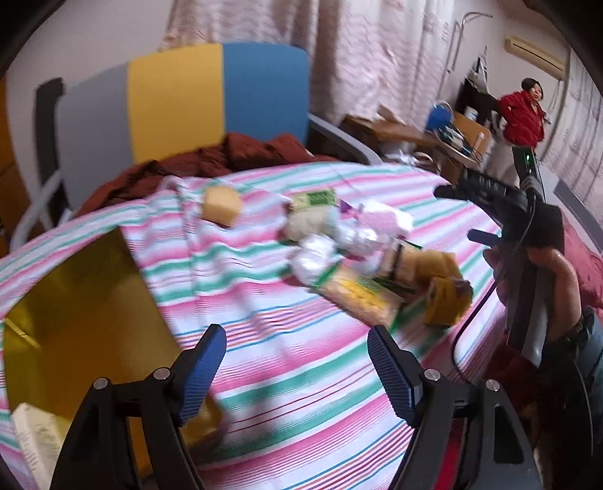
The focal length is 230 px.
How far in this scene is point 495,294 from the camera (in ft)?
1.033

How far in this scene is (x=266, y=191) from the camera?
38.9cm

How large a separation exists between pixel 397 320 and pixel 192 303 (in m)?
0.248

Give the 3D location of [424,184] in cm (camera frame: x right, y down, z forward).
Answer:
(36.8, -22.7, 56.6)

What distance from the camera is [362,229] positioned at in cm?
32.4

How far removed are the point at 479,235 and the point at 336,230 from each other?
0.216 m

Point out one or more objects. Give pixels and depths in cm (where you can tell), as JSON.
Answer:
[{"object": "rust-red cloth", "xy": [211, 158], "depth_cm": 66.9}, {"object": "white box", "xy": [34, 441]}, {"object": "gold tray", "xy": [75, 302]}, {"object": "cluttered desk", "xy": [433, 132], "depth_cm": 137.5}, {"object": "yellow sponge block", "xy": [221, 205], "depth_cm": 31.0}]

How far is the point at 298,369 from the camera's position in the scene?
8.33 inches

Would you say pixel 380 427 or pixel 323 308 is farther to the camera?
pixel 323 308

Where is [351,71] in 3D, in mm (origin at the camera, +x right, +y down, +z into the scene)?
(253, -874, 766)

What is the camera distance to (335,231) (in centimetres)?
30.9

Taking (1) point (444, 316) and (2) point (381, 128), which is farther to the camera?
(2) point (381, 128)

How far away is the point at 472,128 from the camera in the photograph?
133.8 cm

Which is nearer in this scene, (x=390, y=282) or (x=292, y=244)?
(x=390, y=282)

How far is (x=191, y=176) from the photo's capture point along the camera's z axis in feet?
2.220

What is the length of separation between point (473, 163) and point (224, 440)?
1982 millimetres

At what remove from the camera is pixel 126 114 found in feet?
1.833

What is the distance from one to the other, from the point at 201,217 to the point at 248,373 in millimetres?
227
